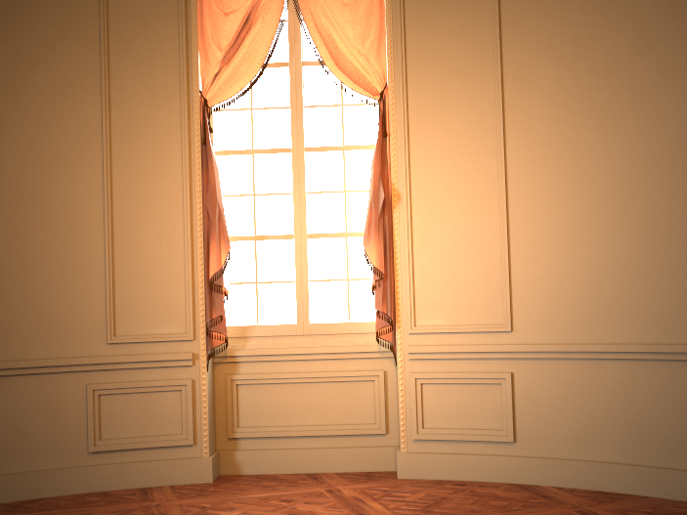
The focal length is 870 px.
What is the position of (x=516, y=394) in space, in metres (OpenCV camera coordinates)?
(1.11, 0.88, 5.54)

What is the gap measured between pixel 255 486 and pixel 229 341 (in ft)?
3.46

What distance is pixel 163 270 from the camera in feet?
19.4

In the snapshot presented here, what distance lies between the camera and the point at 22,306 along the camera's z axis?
5.60 m

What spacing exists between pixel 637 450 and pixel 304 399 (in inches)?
89.7

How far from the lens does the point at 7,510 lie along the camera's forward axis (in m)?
5.21

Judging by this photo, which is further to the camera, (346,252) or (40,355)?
(346,252)

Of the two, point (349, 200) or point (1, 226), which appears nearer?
point (1, 226)

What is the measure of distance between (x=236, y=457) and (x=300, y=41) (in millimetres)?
3004

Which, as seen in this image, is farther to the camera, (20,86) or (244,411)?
(244,411)

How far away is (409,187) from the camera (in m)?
5.87

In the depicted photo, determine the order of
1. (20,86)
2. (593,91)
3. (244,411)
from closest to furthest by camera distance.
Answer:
(593,91) → (20,86) → (244,411)

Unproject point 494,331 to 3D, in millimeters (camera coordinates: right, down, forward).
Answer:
(986, 484, 5621)

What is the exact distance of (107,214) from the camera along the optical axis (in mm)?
5817

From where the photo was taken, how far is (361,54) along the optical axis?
19.8ft

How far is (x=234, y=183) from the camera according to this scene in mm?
6244

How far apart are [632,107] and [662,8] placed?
0.58 m

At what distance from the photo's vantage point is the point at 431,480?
5.69 meters

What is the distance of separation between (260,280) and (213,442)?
1.18 meters

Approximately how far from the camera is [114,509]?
5.14 meters

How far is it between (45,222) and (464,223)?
9.03 ft

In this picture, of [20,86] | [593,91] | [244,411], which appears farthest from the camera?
[244,411]

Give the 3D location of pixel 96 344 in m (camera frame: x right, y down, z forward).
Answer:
(-1.64, 0.58, 5.76)
